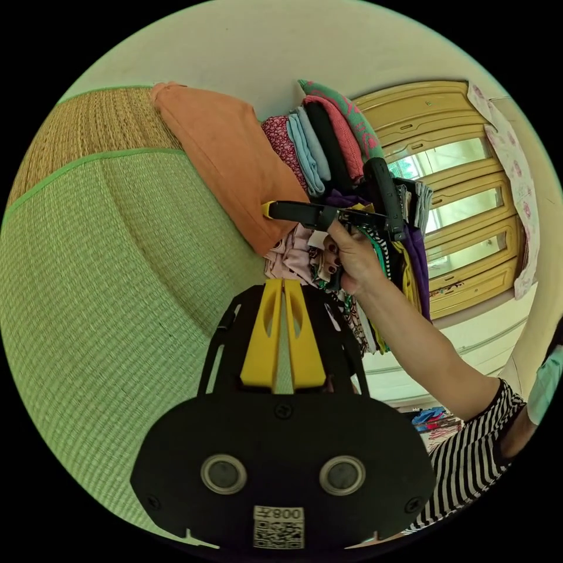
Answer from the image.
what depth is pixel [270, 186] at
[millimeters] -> 371 mm.
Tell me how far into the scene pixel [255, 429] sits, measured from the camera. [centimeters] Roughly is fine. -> 4 cm.
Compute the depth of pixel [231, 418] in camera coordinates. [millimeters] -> 44 mm.
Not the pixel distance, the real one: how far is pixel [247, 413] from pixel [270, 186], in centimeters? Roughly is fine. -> 44 cm.
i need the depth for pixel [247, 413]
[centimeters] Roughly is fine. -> 5 cm.
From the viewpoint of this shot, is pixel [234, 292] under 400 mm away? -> Yes.
